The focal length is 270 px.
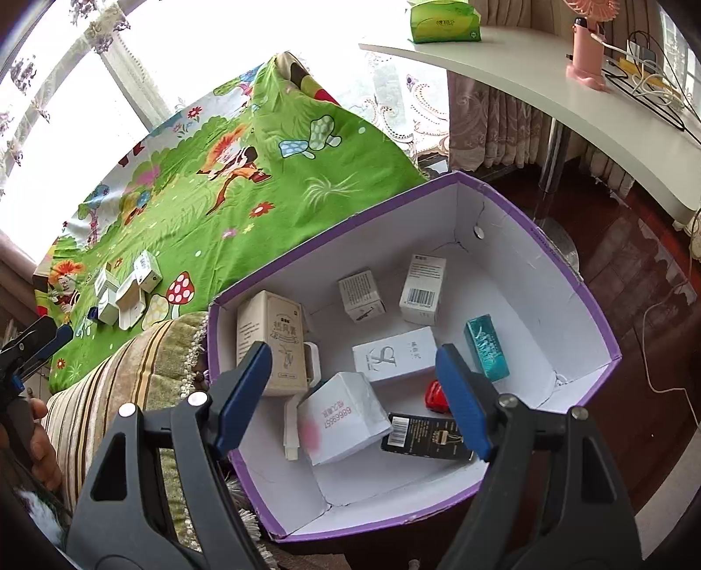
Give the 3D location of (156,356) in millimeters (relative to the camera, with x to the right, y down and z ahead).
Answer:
(-174, 74, 182)

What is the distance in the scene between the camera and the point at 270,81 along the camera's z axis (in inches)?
15.27

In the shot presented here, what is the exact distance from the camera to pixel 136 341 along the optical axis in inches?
7.59

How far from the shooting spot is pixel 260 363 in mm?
101

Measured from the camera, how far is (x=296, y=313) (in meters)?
0.275

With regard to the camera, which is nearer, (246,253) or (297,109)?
(246,253)

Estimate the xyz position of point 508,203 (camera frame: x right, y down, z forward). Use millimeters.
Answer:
(142, -64, 214)

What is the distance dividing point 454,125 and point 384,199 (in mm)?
748

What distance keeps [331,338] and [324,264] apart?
9.1 centimetres

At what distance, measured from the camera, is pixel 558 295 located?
18.9cm

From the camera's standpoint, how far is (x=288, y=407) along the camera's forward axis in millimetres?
240

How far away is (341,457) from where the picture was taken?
21.5 centimetres

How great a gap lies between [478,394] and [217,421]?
3.27 inches

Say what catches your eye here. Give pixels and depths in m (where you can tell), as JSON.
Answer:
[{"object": "teal pack", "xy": [486, 349], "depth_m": 0.232}, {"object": "purple-rimmed white box", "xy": [570, 281], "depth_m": 0.169}, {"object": "flat beige box", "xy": [270, 338]}, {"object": "red toy car", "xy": [436, 397], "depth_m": 0.229}]

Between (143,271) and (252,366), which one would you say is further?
(143,271)

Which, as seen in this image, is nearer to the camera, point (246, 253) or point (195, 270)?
point (246, 253)

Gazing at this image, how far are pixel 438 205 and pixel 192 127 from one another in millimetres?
634

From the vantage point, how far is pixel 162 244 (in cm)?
36.7
